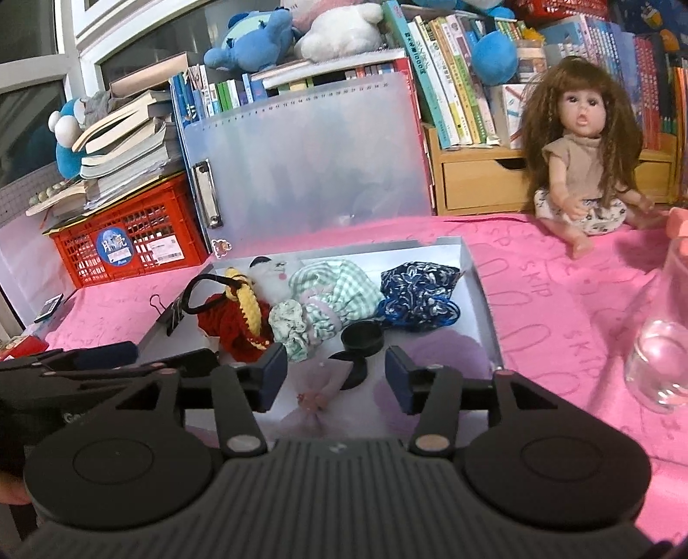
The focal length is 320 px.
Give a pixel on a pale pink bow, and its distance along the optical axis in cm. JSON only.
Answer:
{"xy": [315, 398], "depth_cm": 20.0}

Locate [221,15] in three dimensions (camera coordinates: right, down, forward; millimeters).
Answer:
(-271, -588, 499)

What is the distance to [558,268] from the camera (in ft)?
0.94

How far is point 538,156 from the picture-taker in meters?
0.35

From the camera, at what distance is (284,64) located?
38.2 centimetres

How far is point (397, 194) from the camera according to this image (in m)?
0.42

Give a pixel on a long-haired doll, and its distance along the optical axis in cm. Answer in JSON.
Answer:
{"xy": [577, 171], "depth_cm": 30.7}

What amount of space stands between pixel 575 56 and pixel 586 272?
31.0 centimetres

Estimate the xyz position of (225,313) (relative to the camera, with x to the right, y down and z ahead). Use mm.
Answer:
(-99, 29, 256)

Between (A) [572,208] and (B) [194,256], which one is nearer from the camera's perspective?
(A) [572,208]

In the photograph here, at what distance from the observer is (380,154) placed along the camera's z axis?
0.40 metres

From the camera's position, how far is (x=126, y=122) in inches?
14.05

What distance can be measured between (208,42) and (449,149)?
0.61 m

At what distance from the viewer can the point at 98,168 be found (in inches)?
15.49

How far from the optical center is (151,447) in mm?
49

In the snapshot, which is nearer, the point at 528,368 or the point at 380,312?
the point at 528,368

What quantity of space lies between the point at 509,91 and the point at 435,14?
0.17 meters

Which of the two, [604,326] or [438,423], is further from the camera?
[604,326]

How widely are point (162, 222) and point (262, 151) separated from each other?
0.671 feet

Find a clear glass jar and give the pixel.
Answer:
[659, 357]

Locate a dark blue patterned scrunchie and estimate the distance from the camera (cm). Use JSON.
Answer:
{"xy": [417, 297], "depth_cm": 25.3}
